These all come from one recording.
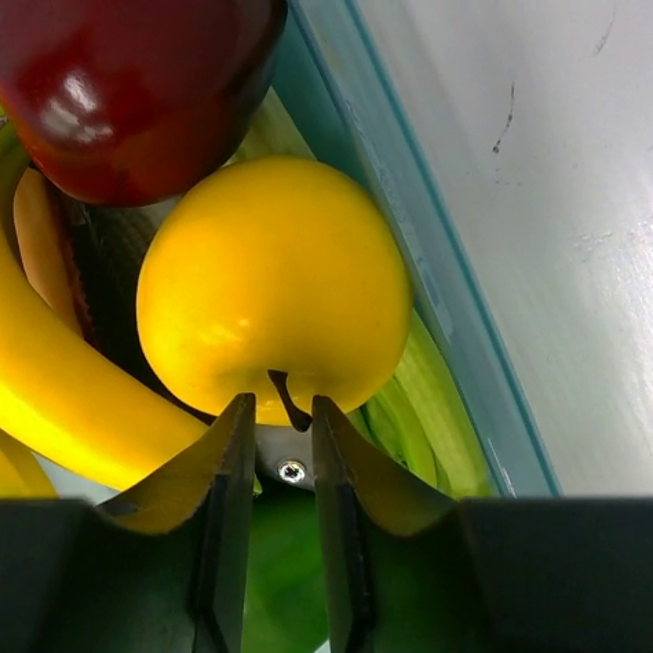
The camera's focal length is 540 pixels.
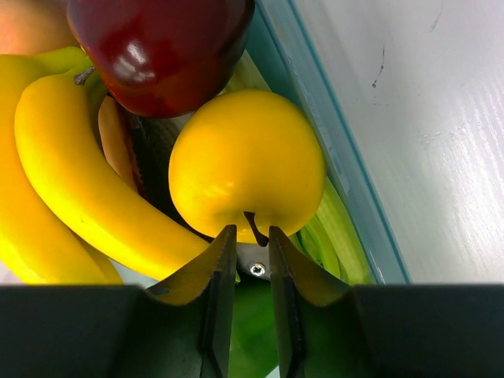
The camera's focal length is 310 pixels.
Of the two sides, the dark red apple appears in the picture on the left.
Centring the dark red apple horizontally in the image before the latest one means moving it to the right.
